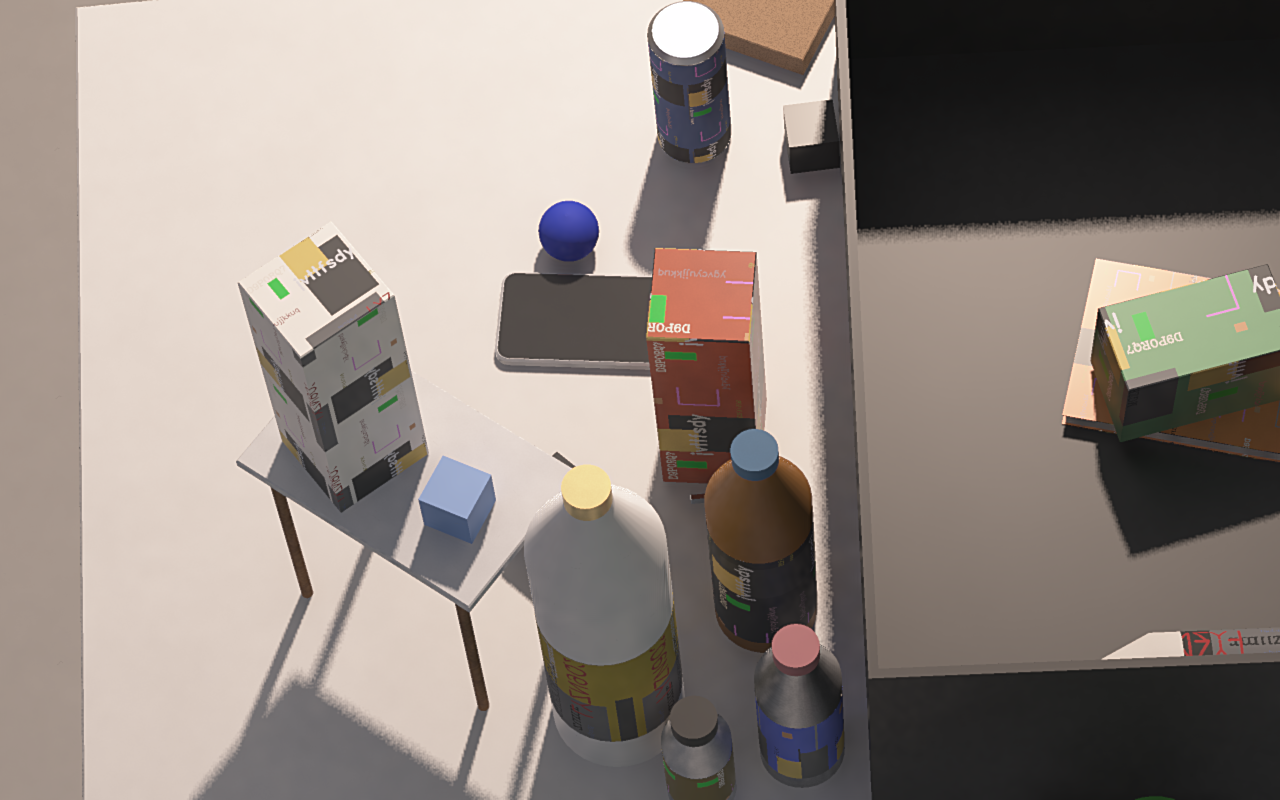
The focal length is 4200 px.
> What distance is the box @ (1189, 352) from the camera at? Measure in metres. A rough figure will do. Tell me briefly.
From the lens, the box @ (1189, 352) is about 2.8 metres away.
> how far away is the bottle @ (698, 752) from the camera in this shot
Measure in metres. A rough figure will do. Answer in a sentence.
As far as I can tell, the bottle @ (698, 752) is 2.7 metres from the camera.
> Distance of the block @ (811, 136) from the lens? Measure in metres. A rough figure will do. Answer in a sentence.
The distance from the camera to the block @ (811, 136) is 2.9 metres.
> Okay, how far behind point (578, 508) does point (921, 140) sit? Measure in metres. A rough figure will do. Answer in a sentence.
Behind point (578, 508), at a greater camera distance, sits point (921, 140), by 0.5 metres.
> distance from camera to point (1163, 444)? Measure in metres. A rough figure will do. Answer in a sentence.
Relative to the camera, point (1163, 444) sits at a depth of 2.8 metres.
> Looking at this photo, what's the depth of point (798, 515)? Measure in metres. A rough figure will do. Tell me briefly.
The camera sees point (798, 515) at a depth of 2.7 metres.
